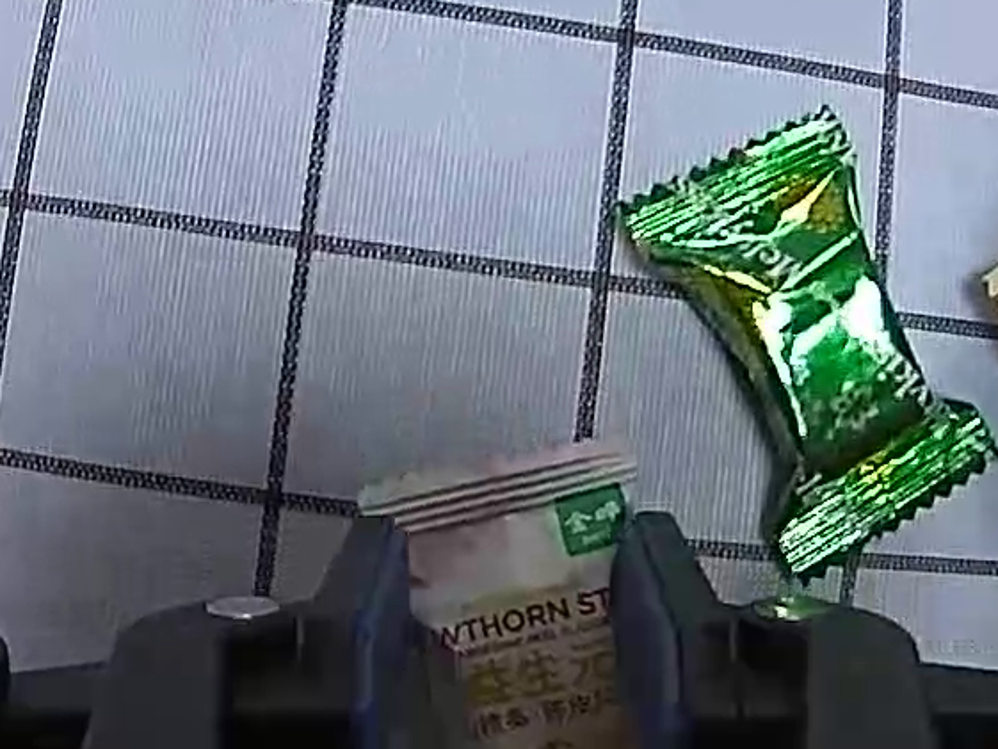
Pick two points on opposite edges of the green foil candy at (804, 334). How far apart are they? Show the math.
Real span ≈ 5.6 cm
Edges: (720, 159), (895, 522)
Span in pixels = √((895 - 720)² + (522 - 159)²) = 403 px
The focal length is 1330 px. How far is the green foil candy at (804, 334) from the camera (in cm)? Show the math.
Distance from the camera = focal length × real span / span in pixels = 1330 × 5.6 / 403 = 18.5 cm
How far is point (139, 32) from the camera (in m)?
0.182
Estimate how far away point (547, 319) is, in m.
0.184
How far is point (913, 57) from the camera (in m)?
0.195
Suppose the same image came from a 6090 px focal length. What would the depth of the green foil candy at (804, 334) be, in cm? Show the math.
Distance from the camera = focal length × real span / span in pixels = 6090 × 5.6 / 403 = 84.6 cm
